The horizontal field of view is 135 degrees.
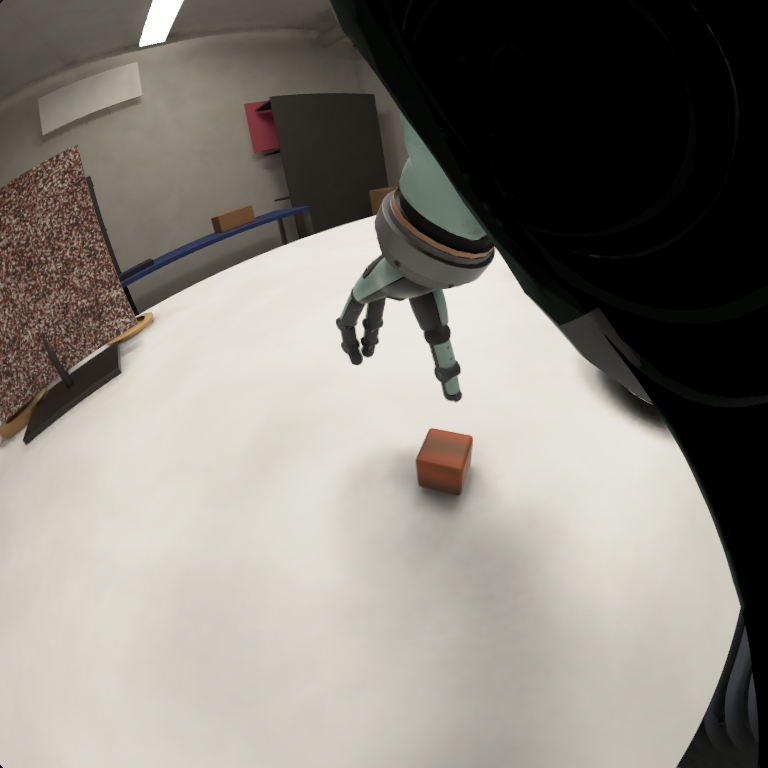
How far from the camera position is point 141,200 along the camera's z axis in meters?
2.532

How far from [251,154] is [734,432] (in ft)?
15.275

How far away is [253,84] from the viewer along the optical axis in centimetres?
268.0

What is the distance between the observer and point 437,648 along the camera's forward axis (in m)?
0.188

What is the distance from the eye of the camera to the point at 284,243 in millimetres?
3626

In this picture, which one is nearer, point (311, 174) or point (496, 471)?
point (496, 471)

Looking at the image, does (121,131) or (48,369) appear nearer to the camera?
(48,369)

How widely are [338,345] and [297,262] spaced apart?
661mm

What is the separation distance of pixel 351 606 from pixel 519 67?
1.172 feet

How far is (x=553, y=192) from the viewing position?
4.83 inches

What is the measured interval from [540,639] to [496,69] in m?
0.335

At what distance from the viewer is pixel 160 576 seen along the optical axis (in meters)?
0.246

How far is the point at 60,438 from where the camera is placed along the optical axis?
1.504 ft

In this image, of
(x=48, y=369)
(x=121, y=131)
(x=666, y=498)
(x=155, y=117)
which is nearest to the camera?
(x=666, y=498)

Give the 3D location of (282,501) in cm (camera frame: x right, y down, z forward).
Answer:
(-10.7, 12.4, 31.8)

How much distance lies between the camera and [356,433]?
38.5cm

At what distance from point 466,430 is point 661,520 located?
24.5cm

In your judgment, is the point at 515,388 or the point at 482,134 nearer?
the point at 482,134

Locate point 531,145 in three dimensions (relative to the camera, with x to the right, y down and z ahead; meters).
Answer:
(0.072, -0.117, 0.118)

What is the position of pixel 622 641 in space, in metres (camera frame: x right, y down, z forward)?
(0.190, 0.205, 0.150)

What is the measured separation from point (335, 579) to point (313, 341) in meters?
0.423

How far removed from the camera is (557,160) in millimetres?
120

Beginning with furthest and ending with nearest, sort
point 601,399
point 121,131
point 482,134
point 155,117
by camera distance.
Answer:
point 155,117, point 121,131, point 601,399, point 482,134
